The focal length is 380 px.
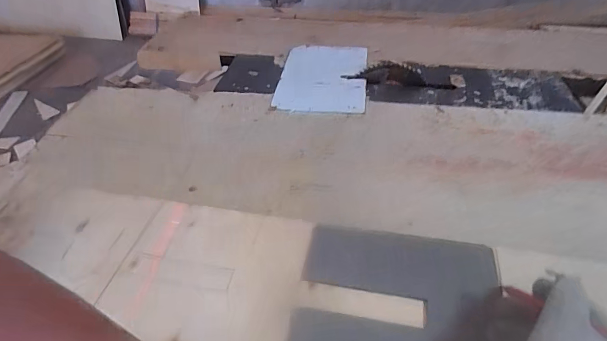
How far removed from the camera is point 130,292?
0.401 meters

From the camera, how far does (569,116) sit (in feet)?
2.045

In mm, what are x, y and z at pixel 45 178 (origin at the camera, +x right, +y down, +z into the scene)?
(-377, 12, 554)

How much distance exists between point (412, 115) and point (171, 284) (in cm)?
45.4

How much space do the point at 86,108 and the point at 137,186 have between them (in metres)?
0.268

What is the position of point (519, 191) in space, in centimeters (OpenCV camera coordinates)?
(29.1, 2.8, 51.1)

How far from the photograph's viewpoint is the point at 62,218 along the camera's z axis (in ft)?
1.566

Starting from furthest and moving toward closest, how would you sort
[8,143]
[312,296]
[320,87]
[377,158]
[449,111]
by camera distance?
[8,143] → [320,87] → [449,111] → [377,158] → [312,296]

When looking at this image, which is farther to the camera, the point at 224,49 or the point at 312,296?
the point at 224,49

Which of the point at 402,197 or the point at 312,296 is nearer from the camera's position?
the point at 312,296

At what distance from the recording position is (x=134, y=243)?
447mm

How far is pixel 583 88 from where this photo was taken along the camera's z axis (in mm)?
742

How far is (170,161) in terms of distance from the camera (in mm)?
573

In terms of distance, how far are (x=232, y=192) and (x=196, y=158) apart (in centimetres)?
9.2

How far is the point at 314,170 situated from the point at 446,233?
0.649 feet

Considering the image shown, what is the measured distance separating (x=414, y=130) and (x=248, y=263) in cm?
34.5

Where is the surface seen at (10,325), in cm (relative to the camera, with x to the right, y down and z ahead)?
(-17.9, 9.4, 23.1)

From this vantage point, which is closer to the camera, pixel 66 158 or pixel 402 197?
pixel 402 197

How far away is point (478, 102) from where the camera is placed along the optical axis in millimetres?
666

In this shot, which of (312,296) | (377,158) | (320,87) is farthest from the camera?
(320,87)

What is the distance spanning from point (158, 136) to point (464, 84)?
0.559m

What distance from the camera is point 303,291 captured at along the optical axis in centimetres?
39.4

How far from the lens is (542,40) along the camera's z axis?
83.5cm
